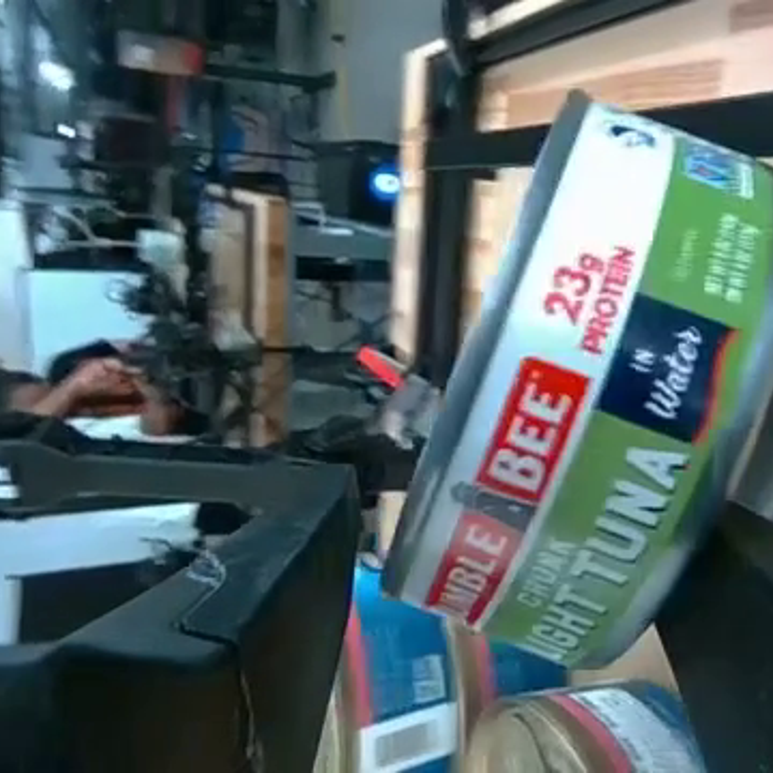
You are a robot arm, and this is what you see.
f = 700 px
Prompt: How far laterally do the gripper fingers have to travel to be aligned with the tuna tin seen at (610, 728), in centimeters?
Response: right by 3.3 cm

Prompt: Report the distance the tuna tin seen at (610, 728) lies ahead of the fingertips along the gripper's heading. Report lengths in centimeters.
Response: 4.1 cm

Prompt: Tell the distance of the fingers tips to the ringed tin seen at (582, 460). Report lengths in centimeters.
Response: 3.5 cm

